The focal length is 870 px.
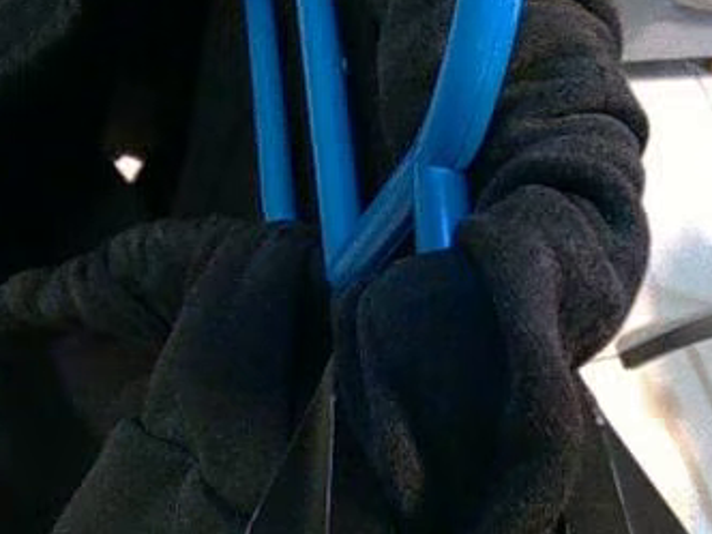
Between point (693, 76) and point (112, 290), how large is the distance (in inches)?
54.91

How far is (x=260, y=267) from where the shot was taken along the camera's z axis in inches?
4.63

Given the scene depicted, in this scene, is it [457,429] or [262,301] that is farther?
[262,301]

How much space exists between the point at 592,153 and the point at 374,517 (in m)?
0.044

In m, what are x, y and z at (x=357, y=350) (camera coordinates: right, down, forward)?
(0.000, 0.008, 0.080)

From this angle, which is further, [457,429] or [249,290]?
[249,290]

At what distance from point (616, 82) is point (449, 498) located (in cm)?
5.4

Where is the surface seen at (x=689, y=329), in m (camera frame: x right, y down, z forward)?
(0.393, 0.073, 1.015)

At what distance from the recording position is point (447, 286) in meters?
0.077

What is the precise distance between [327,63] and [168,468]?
6.4 centimetres

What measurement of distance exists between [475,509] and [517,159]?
0.037m

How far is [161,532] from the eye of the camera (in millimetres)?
108

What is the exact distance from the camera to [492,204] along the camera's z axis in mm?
86

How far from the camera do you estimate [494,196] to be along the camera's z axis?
0.089m

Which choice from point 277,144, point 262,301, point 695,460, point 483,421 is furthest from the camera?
point 695,460

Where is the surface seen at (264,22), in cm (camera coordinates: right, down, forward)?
(-1.8, -4.8, 16.6)

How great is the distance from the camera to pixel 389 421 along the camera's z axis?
0.073m

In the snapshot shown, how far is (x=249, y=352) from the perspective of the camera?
0.362 ft

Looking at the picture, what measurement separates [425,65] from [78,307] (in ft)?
0.262

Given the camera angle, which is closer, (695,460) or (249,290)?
(249,290)

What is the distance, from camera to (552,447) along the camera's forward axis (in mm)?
68

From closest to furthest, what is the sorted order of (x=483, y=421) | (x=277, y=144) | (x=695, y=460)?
(x=483, y=421) → (x=277, y=144) → (x=695, y=460)

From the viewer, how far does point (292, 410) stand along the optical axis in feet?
0.350
